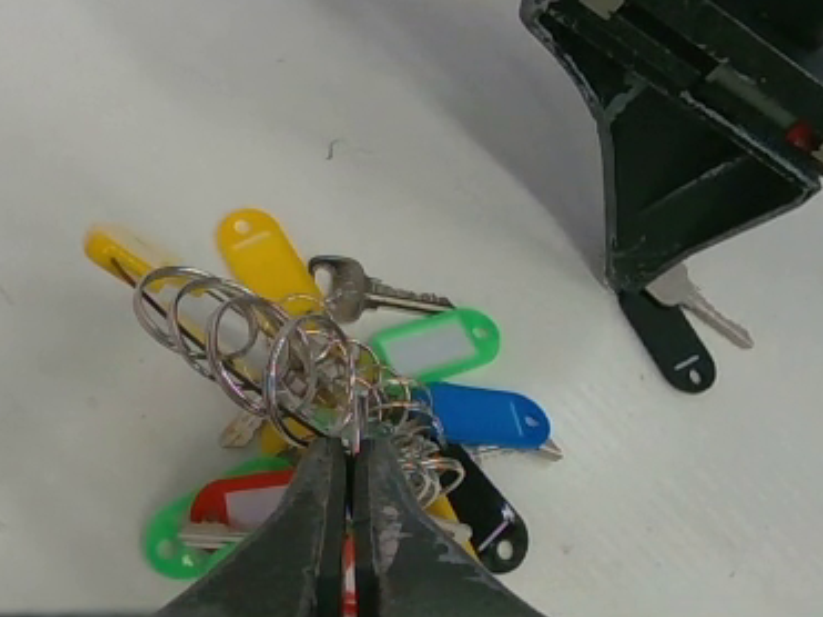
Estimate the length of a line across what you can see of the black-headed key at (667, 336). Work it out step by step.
Physical size ≈ 4.2 cm
Opposite edges: (639, 292), (703, 391)
Apparent size = √((703 − 639)² + (391 − 292)²) = 118 px
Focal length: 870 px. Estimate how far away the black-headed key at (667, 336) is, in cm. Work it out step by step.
Depth = focal length × physical size ÷ apparent size = 870 × 4.2 ÷ 118 = 31.0 cm
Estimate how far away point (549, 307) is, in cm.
30.7
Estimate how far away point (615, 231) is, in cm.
28.3
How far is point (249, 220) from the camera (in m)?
0.29
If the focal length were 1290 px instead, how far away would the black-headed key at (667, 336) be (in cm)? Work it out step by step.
Depth = focal length × physical size ÷ apparent size = 1290 × 4.2 ÷ 118 = 45.9 cm
